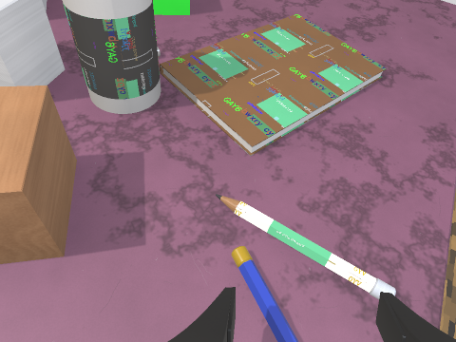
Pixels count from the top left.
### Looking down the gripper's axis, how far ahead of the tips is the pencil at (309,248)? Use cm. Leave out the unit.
5.6

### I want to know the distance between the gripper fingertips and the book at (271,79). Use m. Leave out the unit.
0.211

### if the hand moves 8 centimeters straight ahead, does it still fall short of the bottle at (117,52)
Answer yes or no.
yes

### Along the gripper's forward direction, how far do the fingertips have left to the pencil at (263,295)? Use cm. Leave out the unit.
2.8

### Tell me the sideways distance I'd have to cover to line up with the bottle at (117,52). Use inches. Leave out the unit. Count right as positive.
-4.7

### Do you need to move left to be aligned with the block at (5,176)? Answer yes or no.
yes

